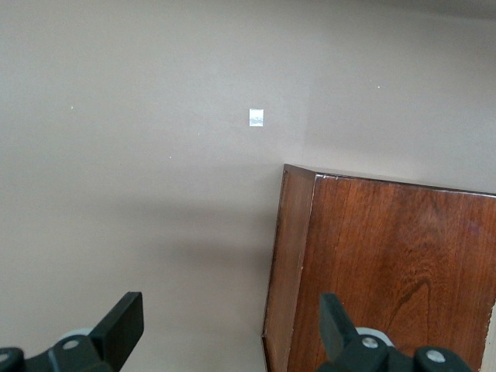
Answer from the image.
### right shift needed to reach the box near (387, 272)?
Yes

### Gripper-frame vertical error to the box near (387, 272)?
Down 0.055 m

